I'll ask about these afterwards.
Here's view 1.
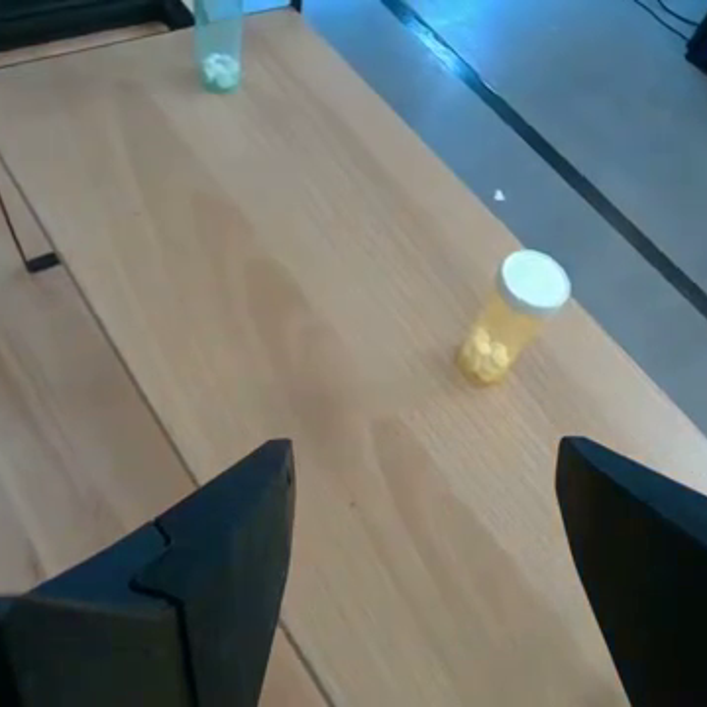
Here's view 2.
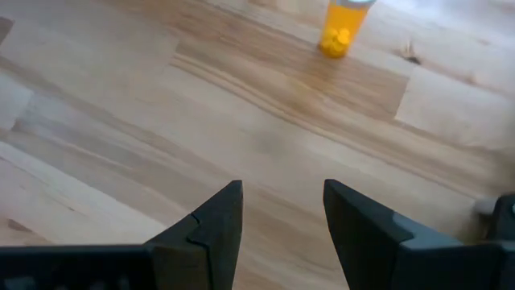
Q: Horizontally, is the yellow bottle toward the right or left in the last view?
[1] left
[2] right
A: [2]
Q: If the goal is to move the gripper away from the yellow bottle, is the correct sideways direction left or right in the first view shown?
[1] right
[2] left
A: [2]
